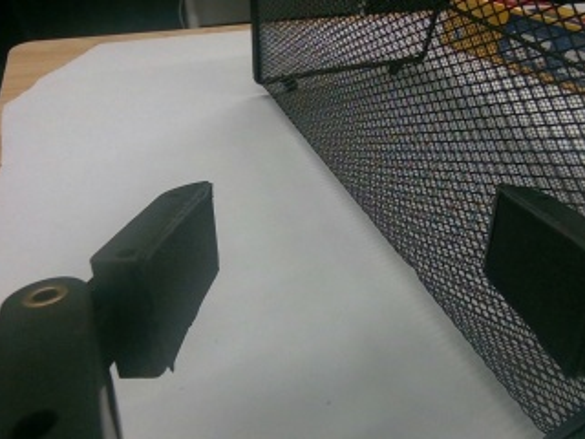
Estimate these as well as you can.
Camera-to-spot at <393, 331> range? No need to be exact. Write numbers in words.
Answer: eighteen centimetres
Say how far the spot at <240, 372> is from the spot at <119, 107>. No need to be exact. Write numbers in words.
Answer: twenty-five centimetres
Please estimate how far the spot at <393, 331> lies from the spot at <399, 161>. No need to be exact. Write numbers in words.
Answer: thirteen centimetres
